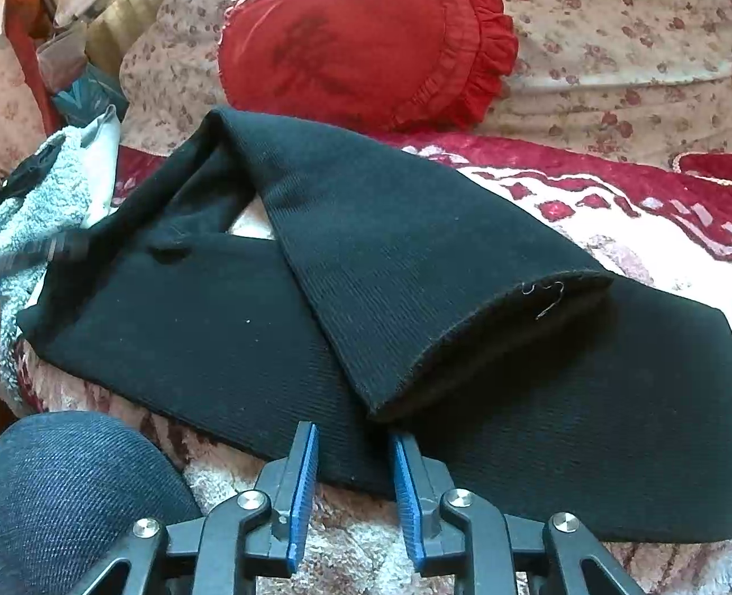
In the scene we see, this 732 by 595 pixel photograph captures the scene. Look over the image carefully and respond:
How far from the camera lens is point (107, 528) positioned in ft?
0.242

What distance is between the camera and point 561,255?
0.131 meters

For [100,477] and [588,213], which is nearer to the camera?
[100,477]

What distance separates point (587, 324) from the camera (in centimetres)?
12.7

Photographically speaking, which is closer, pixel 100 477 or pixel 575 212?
pixel 100 477

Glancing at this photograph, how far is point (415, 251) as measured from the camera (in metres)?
0.153

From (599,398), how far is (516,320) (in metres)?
0.047

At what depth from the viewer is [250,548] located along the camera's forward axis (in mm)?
58

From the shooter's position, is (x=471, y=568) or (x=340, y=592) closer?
(x=471, y=568)

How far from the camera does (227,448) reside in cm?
13.9

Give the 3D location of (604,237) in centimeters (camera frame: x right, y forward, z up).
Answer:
(13.6, 16.5, 3.9)

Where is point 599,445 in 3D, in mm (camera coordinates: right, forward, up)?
(87, 99, -50)

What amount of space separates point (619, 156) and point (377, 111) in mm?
315

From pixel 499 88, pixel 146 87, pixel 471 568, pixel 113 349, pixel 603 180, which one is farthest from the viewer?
pixel 146 87

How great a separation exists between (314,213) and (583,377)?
0.161m

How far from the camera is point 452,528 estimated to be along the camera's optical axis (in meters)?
0.067

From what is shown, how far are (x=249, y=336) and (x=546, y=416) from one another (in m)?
0.134

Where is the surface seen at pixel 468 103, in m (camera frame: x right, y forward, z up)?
(0.128, 0.375, 0.244)

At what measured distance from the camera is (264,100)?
16.72 inches

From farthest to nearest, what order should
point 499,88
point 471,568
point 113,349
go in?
point 499,88, point 113,349, point 471,568

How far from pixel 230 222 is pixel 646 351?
26.5 centimetres

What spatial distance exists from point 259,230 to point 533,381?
188 mm

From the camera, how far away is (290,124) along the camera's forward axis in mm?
242
